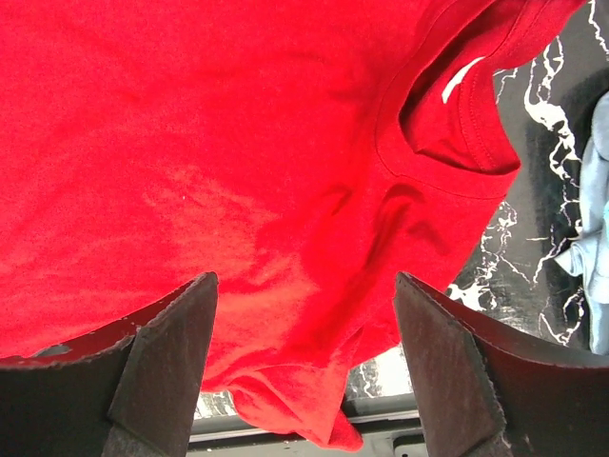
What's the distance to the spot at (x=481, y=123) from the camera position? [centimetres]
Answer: 25.6 cm
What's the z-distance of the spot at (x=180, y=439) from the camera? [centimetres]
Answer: 10.6 cm
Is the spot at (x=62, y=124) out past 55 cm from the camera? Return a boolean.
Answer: false
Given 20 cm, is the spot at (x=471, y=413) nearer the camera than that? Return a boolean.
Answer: true
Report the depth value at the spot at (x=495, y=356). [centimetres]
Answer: 6.9 cm
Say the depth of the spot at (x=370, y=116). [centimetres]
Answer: 25.2 cm
